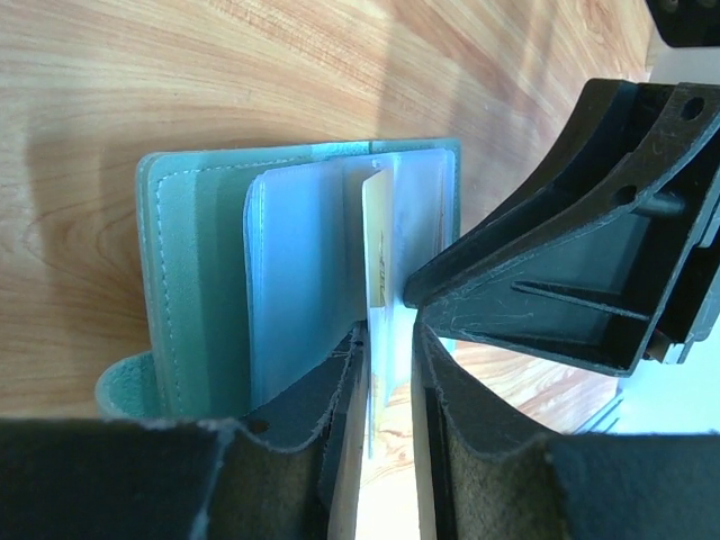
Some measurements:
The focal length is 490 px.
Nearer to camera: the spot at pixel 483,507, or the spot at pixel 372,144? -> The spot at pixel 483,507 is the nearer one.
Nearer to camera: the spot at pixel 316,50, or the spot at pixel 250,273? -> The spot at pixel 250,273 is the nearer one.
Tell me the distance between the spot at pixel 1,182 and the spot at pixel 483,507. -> About 0.104 metres.
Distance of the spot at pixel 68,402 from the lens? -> 0.113 metres or so.
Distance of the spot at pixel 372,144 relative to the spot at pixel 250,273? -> About 0.087 metres apart.
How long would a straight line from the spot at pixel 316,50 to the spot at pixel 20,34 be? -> My estimate is 0.080 metres.
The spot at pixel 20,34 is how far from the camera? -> Maybe 0.097 metres.
